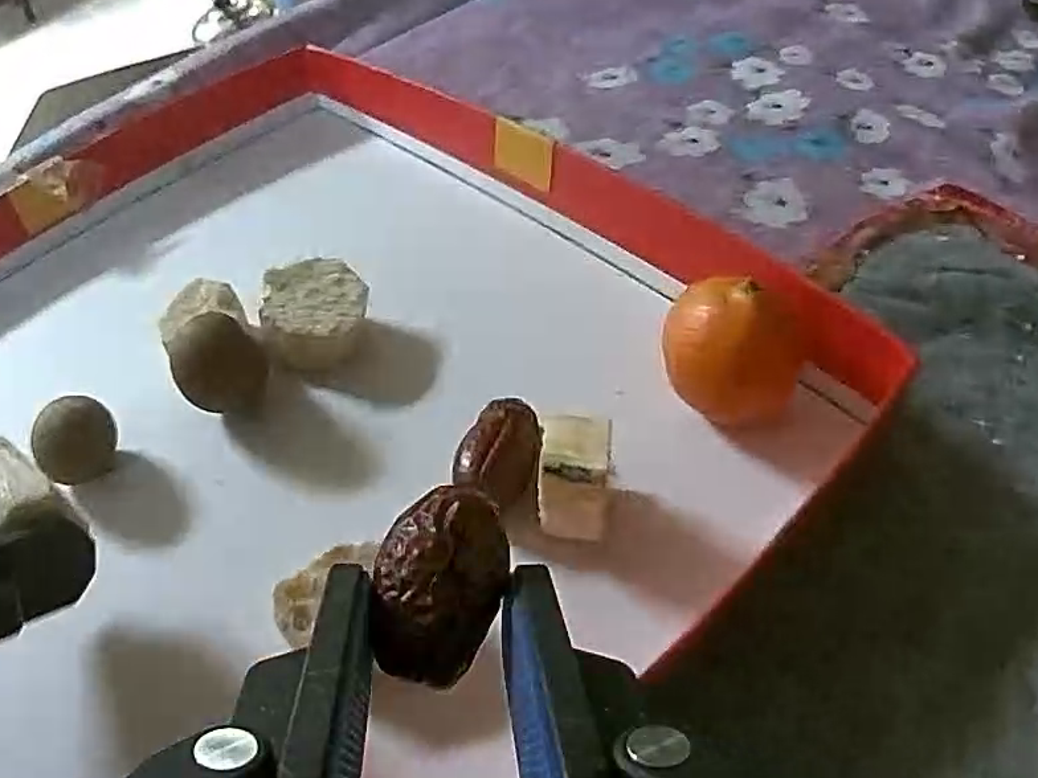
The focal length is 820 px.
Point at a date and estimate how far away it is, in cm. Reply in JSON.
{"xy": [440, 577], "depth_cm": 11.0}
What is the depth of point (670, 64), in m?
0.313
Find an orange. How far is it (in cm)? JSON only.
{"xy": [734, 349], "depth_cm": 16.9}
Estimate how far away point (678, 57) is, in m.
0.316
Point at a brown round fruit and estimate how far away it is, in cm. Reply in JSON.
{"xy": [219, 368], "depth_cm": 19.4}
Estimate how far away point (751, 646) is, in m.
0.155
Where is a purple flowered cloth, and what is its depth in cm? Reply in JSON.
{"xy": [785, 69], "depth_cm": 30.2}
